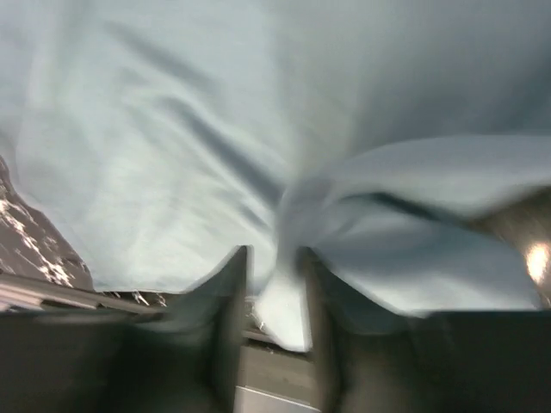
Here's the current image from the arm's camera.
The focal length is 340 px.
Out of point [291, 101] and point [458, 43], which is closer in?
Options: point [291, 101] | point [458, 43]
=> point [458, 43]
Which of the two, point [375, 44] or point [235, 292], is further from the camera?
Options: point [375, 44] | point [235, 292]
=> point [375, 44]
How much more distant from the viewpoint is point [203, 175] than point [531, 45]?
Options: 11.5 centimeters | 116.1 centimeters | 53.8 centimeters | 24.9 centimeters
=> 11.5 centimeters
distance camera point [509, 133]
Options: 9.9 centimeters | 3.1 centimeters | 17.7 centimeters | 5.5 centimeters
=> 17.7 centimeters
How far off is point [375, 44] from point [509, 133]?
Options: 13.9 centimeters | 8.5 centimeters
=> 8.5 centimeters
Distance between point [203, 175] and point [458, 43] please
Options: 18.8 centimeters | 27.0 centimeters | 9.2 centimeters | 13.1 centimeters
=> 18.8 centimeters
